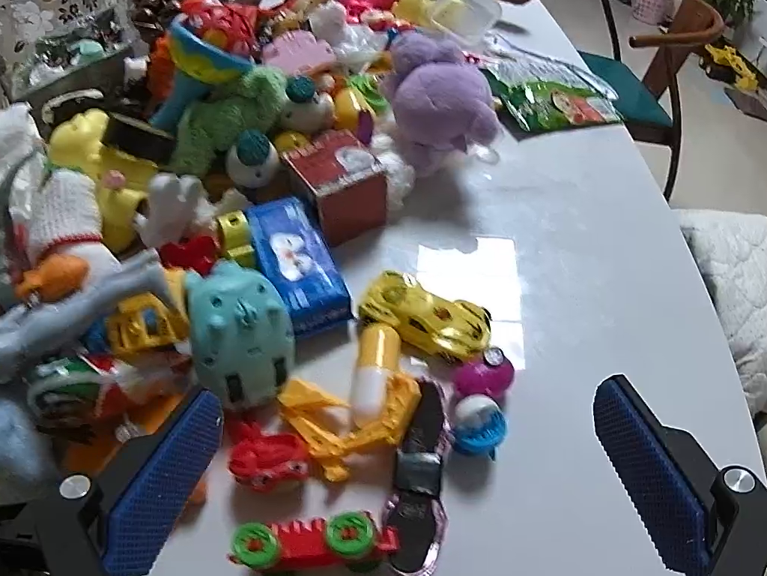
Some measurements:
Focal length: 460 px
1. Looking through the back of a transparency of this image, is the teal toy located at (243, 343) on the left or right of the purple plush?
Right
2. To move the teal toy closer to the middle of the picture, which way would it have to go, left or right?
Right
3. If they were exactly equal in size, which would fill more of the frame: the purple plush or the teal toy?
The teal toy
